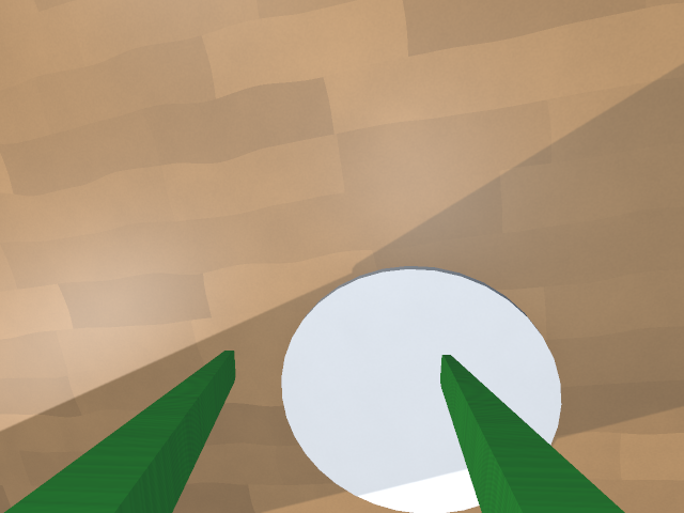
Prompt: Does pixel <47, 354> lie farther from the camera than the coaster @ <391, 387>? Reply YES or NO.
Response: YES

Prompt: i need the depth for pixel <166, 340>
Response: about 6.6 in

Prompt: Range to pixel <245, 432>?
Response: about 6.8 in

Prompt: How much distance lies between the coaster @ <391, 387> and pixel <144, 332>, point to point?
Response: about 3.9 in

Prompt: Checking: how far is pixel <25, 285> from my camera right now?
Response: about 6.8 in

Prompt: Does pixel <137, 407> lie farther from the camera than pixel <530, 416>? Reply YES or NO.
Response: YES

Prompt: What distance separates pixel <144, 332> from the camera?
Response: about 6.6 in

